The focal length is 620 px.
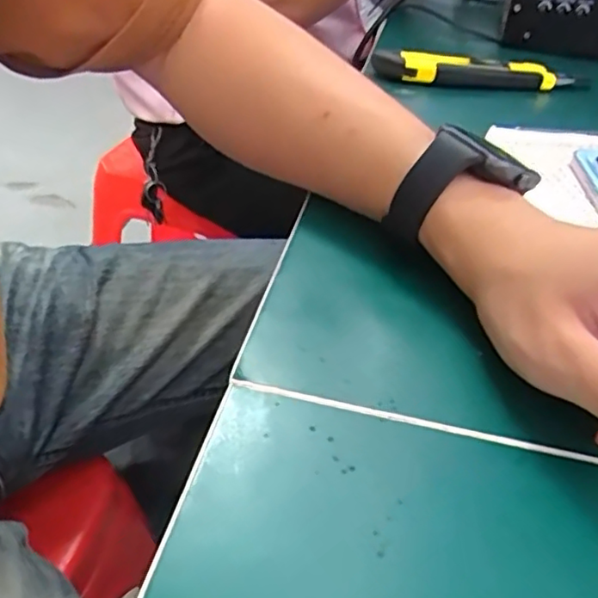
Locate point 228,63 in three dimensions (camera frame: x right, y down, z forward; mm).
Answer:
(-39, -128, 345)

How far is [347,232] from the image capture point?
0.305 metres

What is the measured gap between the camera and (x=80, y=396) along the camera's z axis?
489 mm

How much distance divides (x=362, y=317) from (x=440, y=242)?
0.161 ft

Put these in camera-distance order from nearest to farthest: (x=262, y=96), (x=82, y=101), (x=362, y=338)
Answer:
(x=362, y=338)
(x=262, y=96)
(x=82, y=101)

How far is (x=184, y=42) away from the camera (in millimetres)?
356

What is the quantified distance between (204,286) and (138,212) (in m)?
0.538

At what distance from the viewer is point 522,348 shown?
21.4cm

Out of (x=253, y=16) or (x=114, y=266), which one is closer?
(x=253, y=16)

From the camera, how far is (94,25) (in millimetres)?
333

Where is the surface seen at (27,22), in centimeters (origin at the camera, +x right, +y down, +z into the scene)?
(-13.9, -14.1, 32.0)

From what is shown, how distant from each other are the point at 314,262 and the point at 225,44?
0.453 ft

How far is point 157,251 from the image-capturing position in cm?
53.8

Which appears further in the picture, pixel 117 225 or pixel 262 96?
pixel 117 225

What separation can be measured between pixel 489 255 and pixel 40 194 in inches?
69.87

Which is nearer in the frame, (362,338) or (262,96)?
(362,338)

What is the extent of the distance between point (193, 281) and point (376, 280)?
0.872ft

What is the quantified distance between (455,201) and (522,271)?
53 millimetres

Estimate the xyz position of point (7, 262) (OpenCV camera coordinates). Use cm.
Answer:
(-22.9, -2.8, 47.9)

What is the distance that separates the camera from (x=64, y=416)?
47.6 centimetres

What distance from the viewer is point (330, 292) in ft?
0.973

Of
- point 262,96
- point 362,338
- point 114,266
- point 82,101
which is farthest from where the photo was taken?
point 82,101

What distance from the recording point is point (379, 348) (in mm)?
279
